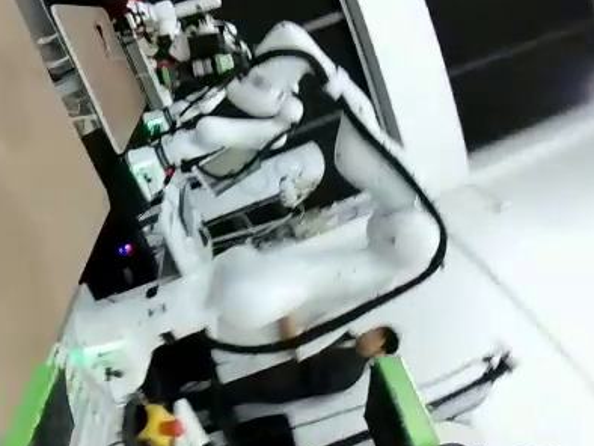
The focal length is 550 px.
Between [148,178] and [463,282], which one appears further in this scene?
[463,282]

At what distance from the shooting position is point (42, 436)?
10.8cm

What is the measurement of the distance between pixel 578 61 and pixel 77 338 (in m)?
5.845

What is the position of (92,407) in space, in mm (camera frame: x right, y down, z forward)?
(-376, 351, 936)

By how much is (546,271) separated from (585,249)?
1.274 ft

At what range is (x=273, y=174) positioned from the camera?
3629 mm

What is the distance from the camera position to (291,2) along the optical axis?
15.322 feet

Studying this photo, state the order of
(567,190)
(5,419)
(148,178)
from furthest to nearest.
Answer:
1. (567,190)
2. (148,178)
3. (5,419)

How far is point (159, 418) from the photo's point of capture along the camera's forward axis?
1.082 metres

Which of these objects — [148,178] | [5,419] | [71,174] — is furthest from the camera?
[148,178]

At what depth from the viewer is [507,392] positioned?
112.78 inches

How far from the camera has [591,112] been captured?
5393 mm

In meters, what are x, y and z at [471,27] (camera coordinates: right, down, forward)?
(1.709, -1.842, 4.849)

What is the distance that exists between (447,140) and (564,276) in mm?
2082

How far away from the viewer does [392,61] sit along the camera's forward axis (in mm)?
4790

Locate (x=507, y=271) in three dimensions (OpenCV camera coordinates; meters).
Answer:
(1.551, 0.353, 3.811)

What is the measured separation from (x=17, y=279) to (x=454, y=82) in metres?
5.026

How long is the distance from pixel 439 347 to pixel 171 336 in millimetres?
2752

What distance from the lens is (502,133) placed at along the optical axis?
534.5 cm

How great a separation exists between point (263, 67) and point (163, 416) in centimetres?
74.4

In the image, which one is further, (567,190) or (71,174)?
(567,190)

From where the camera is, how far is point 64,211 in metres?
0.813

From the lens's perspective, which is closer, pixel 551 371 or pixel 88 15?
pixel 88 15
